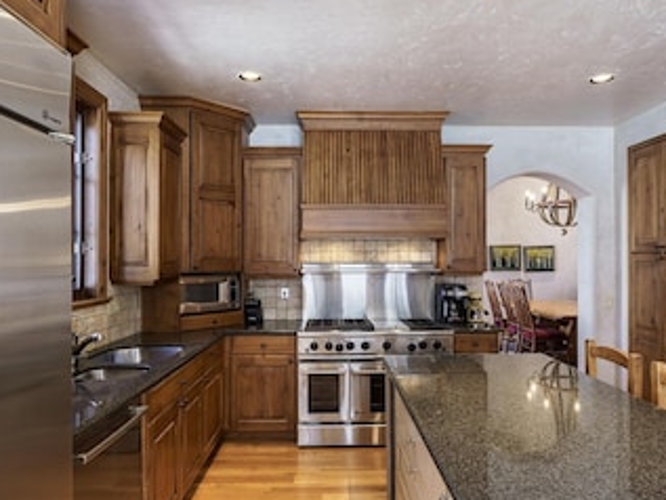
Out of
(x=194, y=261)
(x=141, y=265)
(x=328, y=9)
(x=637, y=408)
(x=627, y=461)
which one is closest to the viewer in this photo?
(x=627, y=461)

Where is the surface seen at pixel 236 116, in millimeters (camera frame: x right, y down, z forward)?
(-794, -1121, 4325)

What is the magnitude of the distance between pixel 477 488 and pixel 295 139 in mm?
4091

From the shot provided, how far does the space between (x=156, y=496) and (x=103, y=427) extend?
80 centimetres

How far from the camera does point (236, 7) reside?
8.29ft

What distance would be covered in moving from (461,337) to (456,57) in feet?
7.04

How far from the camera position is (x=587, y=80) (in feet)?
11.4

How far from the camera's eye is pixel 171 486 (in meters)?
2.66

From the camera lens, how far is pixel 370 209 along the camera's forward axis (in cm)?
430

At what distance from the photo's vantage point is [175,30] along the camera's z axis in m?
2.80

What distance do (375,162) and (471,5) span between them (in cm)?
196

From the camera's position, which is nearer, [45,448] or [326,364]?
[45,448]

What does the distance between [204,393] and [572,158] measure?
390cm

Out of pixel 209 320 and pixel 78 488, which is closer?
pixel 78 488

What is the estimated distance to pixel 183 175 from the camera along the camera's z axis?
3.91 m

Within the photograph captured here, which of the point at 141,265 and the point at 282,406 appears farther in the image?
the point at 282,406

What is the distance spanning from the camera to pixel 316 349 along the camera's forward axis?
3.98m

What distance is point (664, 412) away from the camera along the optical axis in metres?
1.60

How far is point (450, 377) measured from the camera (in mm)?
2142

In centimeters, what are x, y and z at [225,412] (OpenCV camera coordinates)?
(-83, 130, 401)

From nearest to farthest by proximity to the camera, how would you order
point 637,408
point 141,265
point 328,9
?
point 637,408
point 328,9
point 141,265

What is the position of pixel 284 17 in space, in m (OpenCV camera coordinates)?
(-0.23, -1.19, 2.63)

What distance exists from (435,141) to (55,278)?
11.6ft
